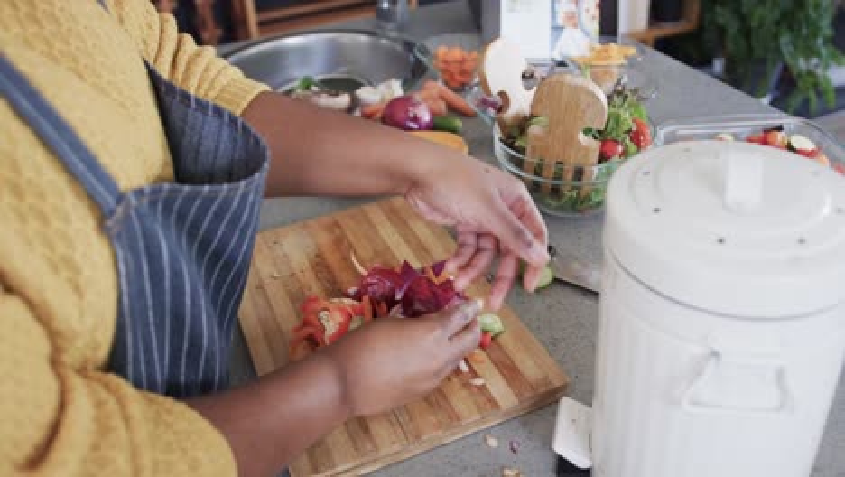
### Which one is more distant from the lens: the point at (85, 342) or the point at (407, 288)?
The point at (407, 288).

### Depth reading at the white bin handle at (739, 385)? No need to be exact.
939 millimeters.

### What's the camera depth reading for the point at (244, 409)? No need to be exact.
1008 millimeters.

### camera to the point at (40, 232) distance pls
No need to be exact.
904 millimeters.

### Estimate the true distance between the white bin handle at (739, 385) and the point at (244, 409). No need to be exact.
408 millimeters.

